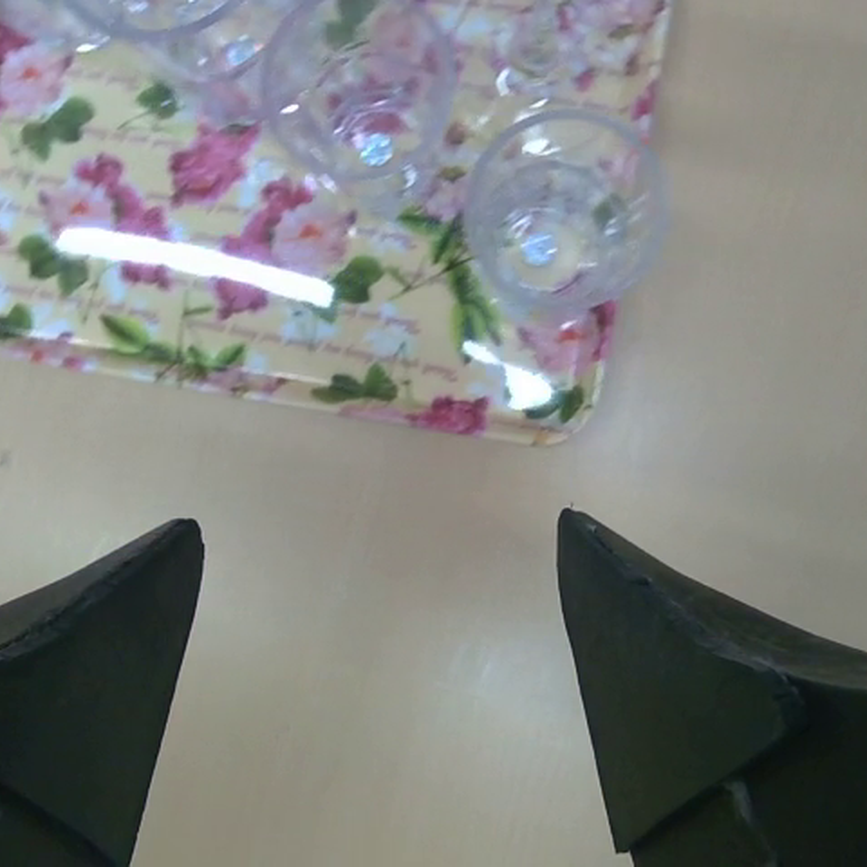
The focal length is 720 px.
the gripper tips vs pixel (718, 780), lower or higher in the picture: higher
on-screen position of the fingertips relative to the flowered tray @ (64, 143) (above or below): below
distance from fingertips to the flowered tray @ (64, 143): 0.27 meters
